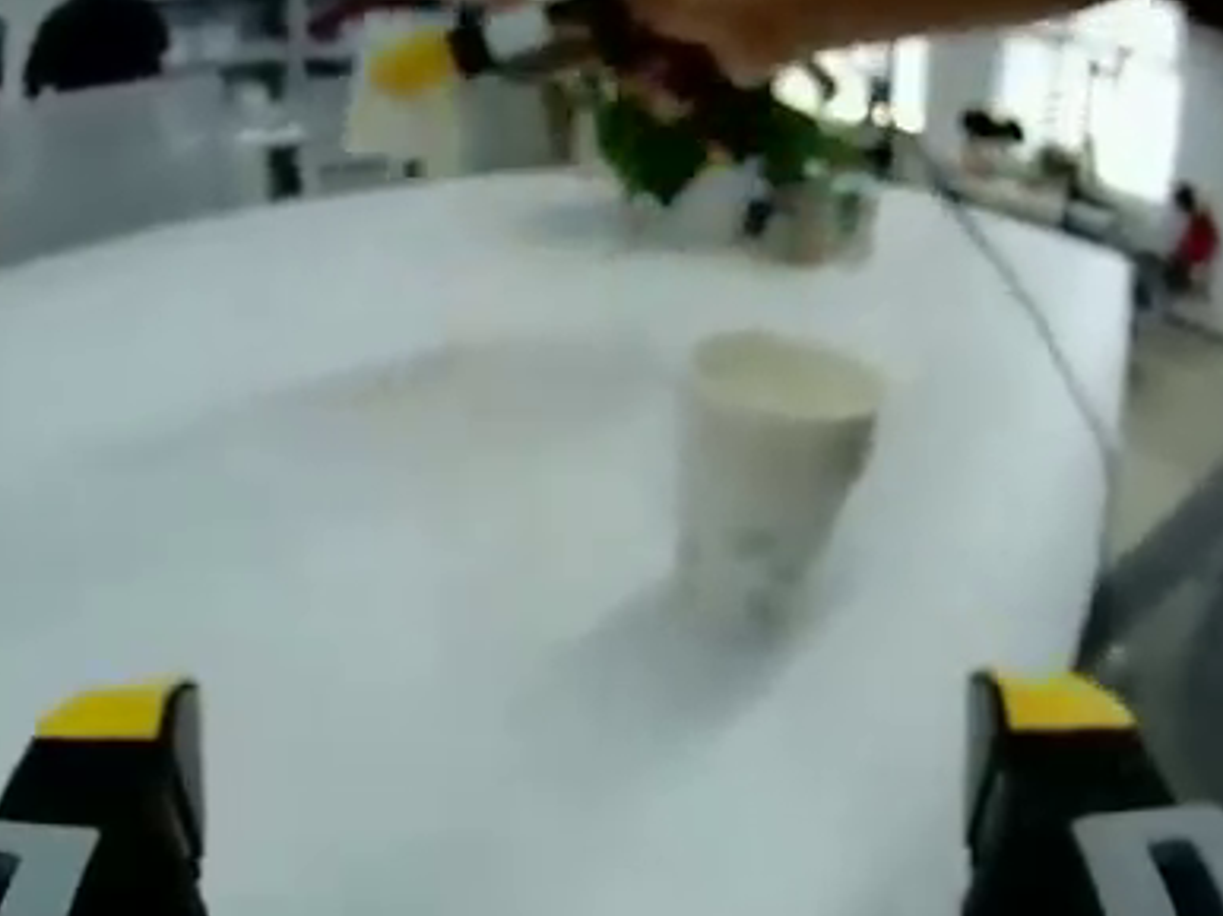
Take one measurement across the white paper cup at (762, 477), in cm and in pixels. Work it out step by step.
Actual span ≈ 11.2 cm
Edge pixels: (726, 623), (796, 343)
Span in the image = √((796 − 726)² + (623 − 343)²) = 289 px
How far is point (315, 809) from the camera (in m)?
0.175
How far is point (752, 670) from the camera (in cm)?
23.9
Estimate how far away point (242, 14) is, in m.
4.043
